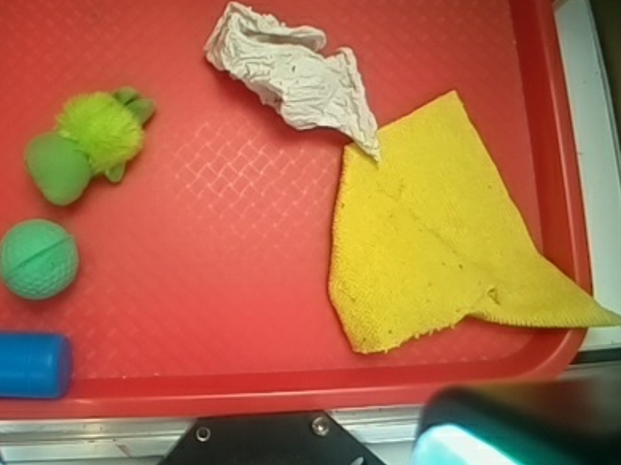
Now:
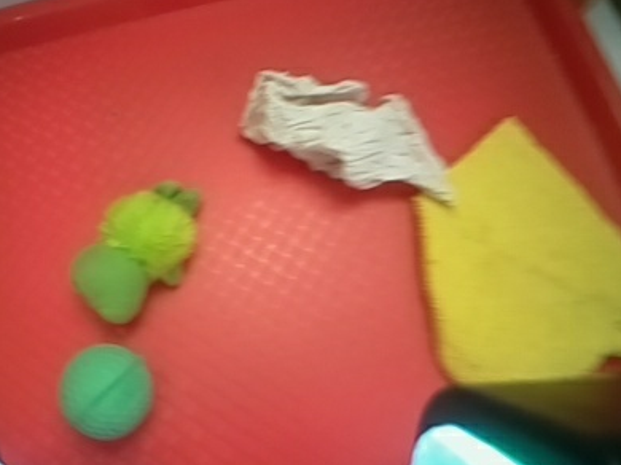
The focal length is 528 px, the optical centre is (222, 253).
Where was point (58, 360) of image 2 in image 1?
[4, 227]
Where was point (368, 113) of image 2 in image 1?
[318, 61]
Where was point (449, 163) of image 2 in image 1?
[384, 121]
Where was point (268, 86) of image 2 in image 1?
[233, 17]
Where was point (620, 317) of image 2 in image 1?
[495, 288]
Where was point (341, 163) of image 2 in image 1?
[282, 101]
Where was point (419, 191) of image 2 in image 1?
[351, 141]
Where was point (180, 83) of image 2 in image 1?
out of view
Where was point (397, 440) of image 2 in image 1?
[274, 348]
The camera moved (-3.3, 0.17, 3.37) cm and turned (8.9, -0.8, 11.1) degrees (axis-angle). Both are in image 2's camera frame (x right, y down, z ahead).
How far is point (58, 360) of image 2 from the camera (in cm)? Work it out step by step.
Match in image 1: (4, 227)
Lens distortion: small
With the camera's turn undone = (4, 227) rotated by (-8.9, 0.8, -11.1) degrees = (17, 351)
Shift in x = 17 - 58 = -41 px
Pixels from centre = 17 - 222 = -205 px
Depth = (focal length * move right - pixels from centre * move ahead) / shift = (528 * (-3.3) - (-205) * 3.37) / (-41) = (-1742.4 - (-690.85)) / (-41) = -1051.55 / (-41) = 25.6 cm
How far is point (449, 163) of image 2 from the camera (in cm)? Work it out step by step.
Match in image 1: (384, 121)
Lens distortion: small
With the camera's turn undone = (384, 121) rotated by (-8.9, 0.8, -11.1) degrees = (367, 176)
Shift in x = 367 - 449 = -82 px
Pixels from centre = 367 - 222 = 145 px
Depth = (focal length * move right - pixels from centre * move ahead) / shift = (528 * (-3.3) - 145 * 3.37) / (-82) = (-1742.4 - 488.65) / (-82) = -2231.05 / (-82) = 27.2 cm
